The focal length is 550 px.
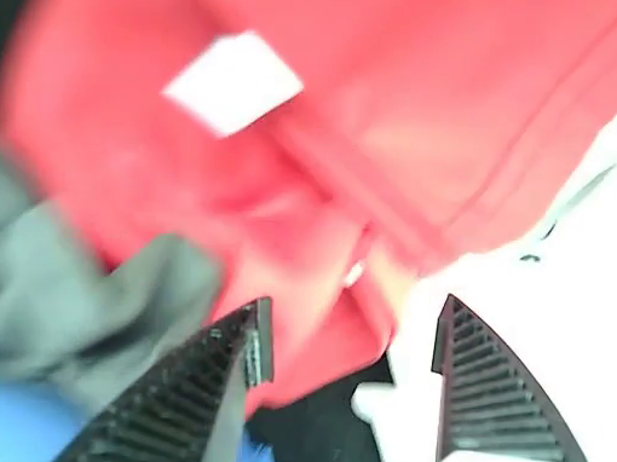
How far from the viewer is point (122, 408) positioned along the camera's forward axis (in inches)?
3.56

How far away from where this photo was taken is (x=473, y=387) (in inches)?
3.77

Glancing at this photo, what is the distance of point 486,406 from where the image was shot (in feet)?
0.30

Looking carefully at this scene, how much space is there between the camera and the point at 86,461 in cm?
8.0

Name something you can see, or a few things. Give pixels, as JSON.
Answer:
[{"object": "red shirt", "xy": [370, 114]}, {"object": "blue shirt", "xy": [7, 454]}]

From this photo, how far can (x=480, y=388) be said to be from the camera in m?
0.10

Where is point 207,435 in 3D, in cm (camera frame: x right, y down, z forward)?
(-1.6, 3.3, 8.9)

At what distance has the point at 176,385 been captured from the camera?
98 millimetres

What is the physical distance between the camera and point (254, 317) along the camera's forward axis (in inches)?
4.82

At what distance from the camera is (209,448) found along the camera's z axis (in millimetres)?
88
